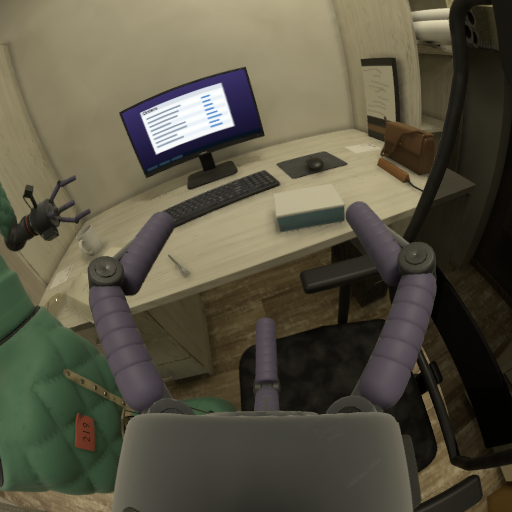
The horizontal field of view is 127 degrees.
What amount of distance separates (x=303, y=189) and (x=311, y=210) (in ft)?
0.339

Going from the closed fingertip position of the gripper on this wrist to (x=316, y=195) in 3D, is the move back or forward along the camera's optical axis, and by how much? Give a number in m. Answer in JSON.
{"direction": "forward", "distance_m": 0.414}

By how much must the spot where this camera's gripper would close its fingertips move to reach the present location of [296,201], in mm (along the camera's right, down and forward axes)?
(95, -134, 413)

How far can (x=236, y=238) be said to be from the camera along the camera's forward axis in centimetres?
57.5

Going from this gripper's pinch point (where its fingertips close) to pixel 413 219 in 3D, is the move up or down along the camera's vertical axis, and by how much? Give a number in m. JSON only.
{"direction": "up", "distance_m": 0.070}

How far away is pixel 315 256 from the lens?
1511 millimetres

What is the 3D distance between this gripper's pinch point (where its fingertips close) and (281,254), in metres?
0.367

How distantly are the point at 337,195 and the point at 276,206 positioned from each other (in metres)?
0.153

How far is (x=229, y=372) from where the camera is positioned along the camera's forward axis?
1058 millimetres

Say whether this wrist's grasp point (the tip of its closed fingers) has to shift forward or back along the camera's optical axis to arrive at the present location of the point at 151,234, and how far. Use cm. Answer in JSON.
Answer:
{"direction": "back", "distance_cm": 3.7}

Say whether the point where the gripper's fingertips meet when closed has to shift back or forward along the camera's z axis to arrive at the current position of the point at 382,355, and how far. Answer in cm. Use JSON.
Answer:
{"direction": "back", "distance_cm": 7.8}

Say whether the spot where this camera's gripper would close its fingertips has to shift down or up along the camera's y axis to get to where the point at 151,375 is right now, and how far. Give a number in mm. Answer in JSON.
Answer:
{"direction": "down", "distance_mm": 31}

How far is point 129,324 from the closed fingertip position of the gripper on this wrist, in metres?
0.082

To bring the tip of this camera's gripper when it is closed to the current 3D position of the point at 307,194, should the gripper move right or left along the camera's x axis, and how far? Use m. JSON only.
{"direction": "right", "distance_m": 0.126}

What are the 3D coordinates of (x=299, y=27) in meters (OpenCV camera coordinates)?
(0.215, -1.127, 0.726)

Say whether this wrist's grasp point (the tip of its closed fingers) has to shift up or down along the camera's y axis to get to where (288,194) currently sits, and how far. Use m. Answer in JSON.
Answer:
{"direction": "up", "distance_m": 0.161}

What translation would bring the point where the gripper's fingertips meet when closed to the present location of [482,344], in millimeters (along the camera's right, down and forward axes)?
(345, 134, 83)

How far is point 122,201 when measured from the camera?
109.9cm

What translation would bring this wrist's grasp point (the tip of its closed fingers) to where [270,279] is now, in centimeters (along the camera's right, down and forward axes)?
(8.9, 14.7, 133.0)

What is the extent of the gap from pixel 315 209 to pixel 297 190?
107mm
